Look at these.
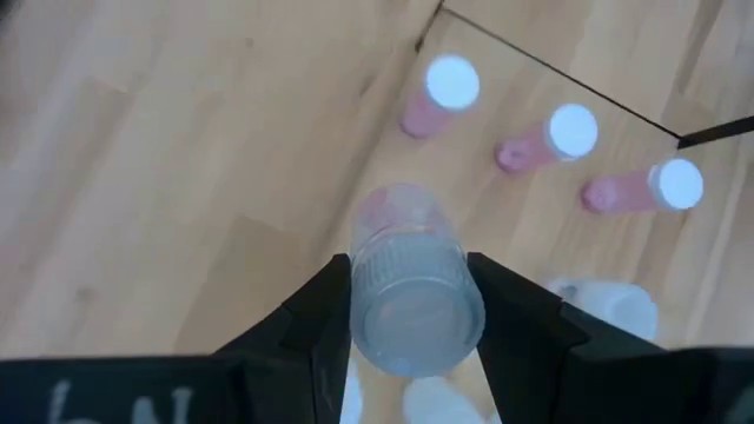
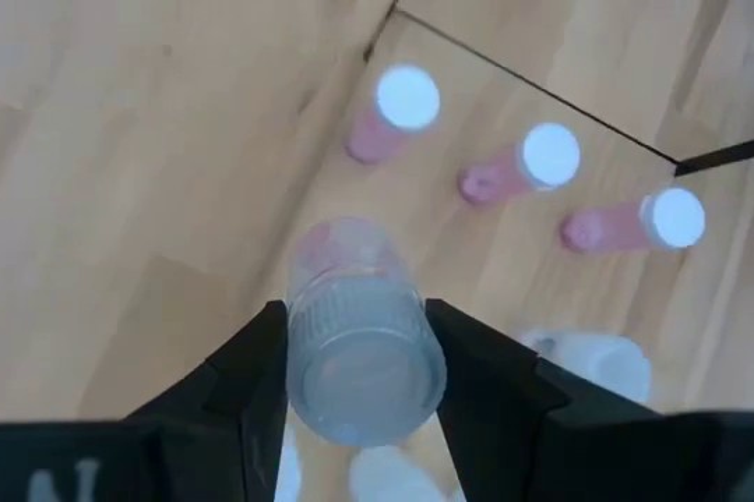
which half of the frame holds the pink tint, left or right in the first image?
right

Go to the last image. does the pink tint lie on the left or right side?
right

